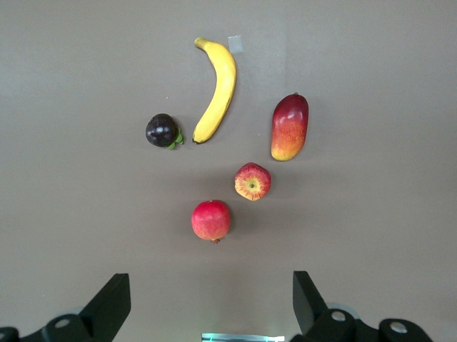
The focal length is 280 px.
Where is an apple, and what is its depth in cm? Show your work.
Position in the image: (253, 179)
Opposite edges: (236, 173), (269, 190)
Span in pixels = √((269 - 236)² + (190 - 173)²) = 37 px
True span ≈ 6.7 cm
Distance from the camera = focal length × true span / span in pixels = 280 × 6.7 / 37 = 50.7 cm
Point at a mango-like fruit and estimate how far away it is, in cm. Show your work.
Position in the image: (289, 128)
Opposite edges: (288, 159), (291, 94)
Span in pixels = √((291 - 288)² + (159 - 94)²) = 65 px
True span ≈ 11.6 cm
Distance from the camera = focal length × true span / span in pixels = 280 × 11.6 / 65 = 50.0 cm
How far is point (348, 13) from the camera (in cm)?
47.9
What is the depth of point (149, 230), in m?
0.610
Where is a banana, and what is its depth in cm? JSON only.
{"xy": [221, 58], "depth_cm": 48.8}
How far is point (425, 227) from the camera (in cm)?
55.7
